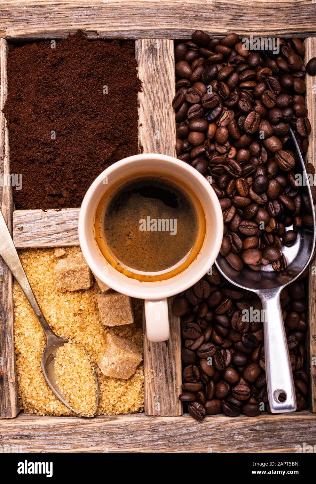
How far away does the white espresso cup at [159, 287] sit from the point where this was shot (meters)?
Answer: That's 0.249 m.
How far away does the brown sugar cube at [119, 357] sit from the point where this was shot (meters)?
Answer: That's 0.285 m.
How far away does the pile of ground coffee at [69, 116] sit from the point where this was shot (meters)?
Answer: That's 0.292 m.
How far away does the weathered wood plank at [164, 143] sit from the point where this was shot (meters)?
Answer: That's 0.295 m.
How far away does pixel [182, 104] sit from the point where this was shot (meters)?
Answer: That's 0.291 m.
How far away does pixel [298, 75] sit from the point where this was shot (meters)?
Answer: That's 0.298 m.
